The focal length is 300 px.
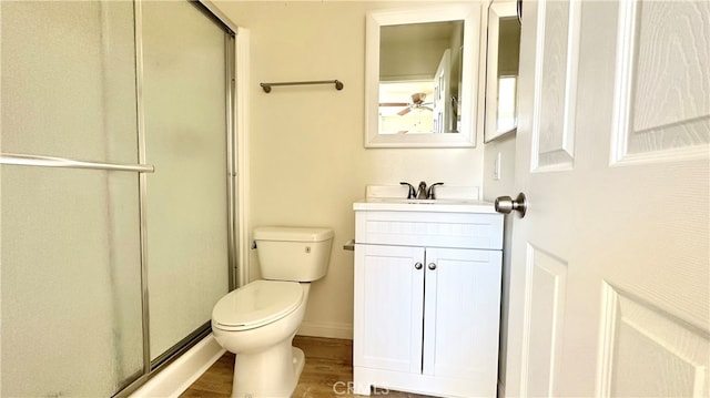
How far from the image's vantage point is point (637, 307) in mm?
342

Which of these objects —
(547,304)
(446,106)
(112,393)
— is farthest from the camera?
(446,106)

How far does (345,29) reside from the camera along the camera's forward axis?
166 cm

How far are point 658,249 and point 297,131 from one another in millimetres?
1636

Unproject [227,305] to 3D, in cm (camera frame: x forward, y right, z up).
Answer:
(121, -51, -43)

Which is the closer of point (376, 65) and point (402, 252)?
point (402, 252)

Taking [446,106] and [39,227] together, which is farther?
[446,106]

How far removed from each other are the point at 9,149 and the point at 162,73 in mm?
646

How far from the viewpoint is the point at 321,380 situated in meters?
1.39

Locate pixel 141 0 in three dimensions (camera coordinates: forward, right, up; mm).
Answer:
(1177, -838, 779)

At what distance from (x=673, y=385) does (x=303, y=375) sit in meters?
1.42

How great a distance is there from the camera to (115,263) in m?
1.11

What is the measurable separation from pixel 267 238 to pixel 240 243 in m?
0.32

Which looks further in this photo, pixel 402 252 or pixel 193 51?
pixel 193 51

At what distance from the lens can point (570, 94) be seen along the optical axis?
484mm

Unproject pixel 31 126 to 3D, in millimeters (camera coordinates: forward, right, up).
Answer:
(863, -931, 208)

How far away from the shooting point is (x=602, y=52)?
0.41 meters

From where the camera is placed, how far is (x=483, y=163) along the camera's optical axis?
1582mm

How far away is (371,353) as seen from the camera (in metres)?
1.27

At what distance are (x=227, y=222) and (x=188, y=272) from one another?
0.38 meters

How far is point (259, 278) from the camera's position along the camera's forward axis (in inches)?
71.4

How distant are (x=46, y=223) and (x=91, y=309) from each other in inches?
13.2

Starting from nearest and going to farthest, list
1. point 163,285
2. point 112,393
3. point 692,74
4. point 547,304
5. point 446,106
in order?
point 692,74 → point 547,304 → point 112,393 → point 163,285 → point 446,106
